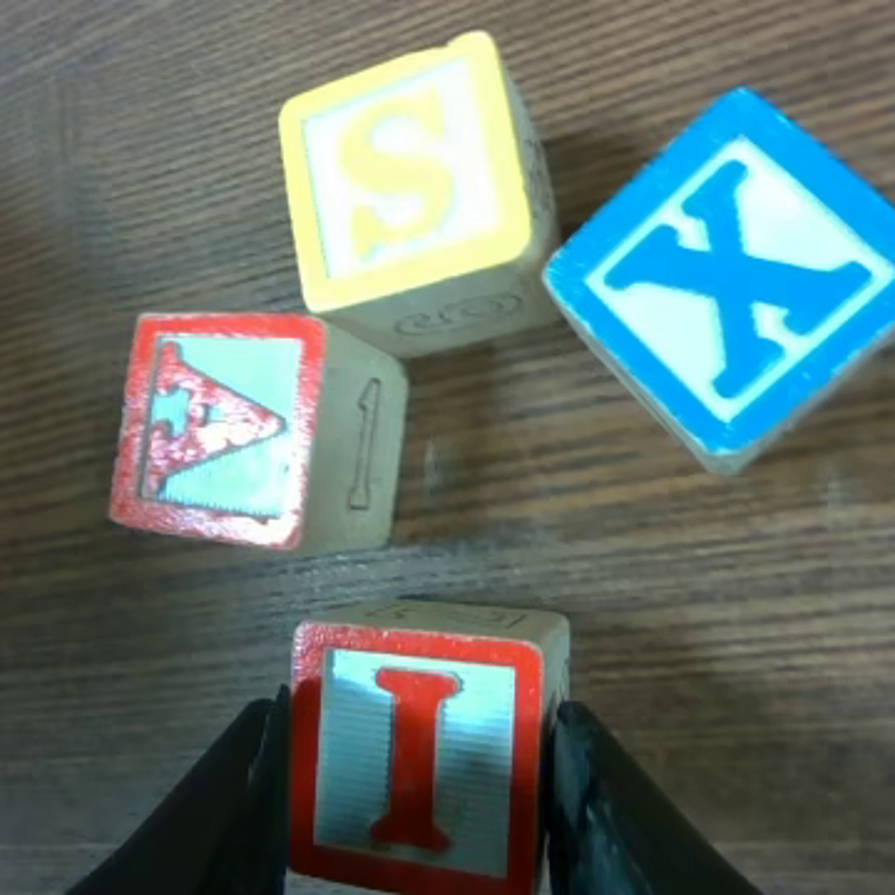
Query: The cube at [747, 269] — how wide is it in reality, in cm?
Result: 3.1 cm.
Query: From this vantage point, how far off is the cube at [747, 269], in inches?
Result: 3.3 in.
